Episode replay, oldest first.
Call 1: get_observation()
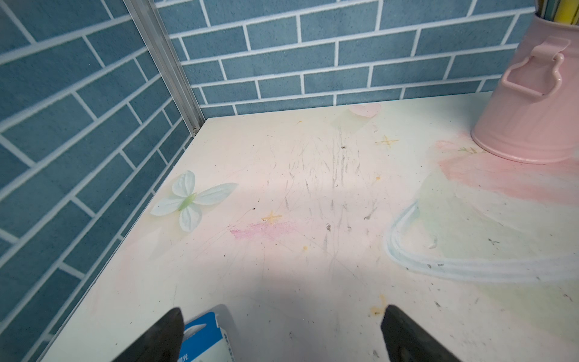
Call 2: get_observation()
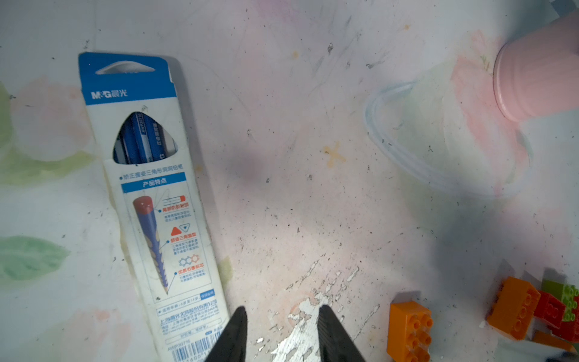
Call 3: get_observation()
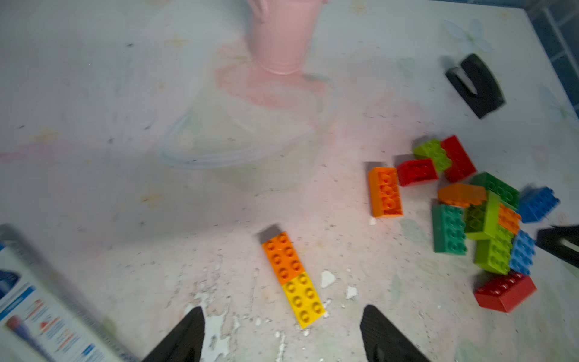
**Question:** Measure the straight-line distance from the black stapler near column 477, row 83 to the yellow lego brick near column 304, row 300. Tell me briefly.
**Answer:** Roughly 43.6cm in a straight line.

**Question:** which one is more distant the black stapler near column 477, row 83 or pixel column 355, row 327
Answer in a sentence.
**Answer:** It would be the black stapler near column 477, row 83.

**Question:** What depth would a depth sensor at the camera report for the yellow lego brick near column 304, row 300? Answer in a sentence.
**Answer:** I'd estimate 22.7cm.

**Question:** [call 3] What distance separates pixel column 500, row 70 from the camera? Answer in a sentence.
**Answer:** Its depth is about 41.1cm.

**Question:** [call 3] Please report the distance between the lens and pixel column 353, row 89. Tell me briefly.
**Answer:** Looks like 33.2cm.

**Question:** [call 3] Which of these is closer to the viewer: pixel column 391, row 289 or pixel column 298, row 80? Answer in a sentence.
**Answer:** It's pixel column 391, row 289.

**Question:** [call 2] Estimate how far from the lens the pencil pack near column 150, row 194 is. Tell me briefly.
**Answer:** Maybe 12.6cm.

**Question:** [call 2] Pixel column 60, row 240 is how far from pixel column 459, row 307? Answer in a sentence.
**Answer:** It comes to 38.0cm.

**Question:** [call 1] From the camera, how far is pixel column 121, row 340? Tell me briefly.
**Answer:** 18.1cm or so.

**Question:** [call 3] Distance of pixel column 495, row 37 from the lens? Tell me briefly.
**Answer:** 43.2cm or so.

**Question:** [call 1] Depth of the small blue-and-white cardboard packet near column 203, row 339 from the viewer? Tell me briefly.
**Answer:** Close to 15.4cm.

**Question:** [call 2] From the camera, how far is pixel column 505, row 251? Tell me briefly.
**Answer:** 26.2cm.

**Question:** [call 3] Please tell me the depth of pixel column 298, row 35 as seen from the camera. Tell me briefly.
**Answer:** 25.8cm from the camera.

